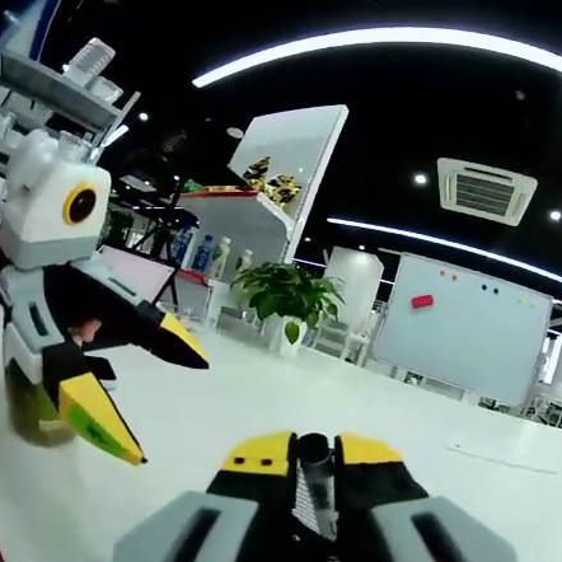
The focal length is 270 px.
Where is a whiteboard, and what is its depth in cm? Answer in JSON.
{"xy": [477, 340], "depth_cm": 115.2}
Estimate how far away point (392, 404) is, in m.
0.642
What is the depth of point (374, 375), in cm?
101.0
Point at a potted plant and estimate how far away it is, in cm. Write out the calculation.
Position in the image: (290, 299)
Endpoints: (259, 318), (329, 278)
Size in the image = sqrt((329 - 259)**2 + (318 - 278)**2) = 81 px
Real size ~ 26.7 cm
Depth = focal length * real size / size in the image = 270 * 26.7 / 81 = 89.0 cm
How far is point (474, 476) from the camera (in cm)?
30.6
